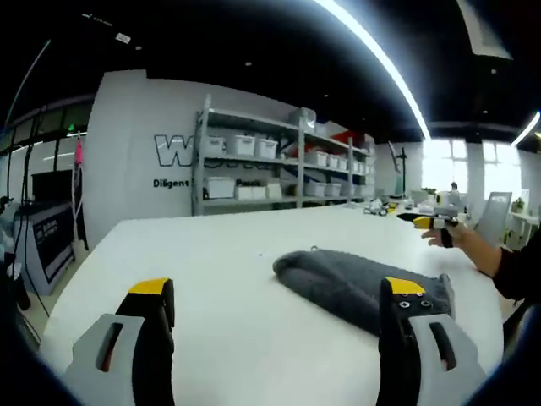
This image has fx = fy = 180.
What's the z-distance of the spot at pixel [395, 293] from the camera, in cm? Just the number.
7.2

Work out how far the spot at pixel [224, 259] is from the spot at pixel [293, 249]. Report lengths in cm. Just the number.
19.4

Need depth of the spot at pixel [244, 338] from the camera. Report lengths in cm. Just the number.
17.0

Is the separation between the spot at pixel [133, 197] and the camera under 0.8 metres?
no

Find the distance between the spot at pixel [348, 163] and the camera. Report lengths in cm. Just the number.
358.8

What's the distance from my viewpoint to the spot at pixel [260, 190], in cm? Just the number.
270.7

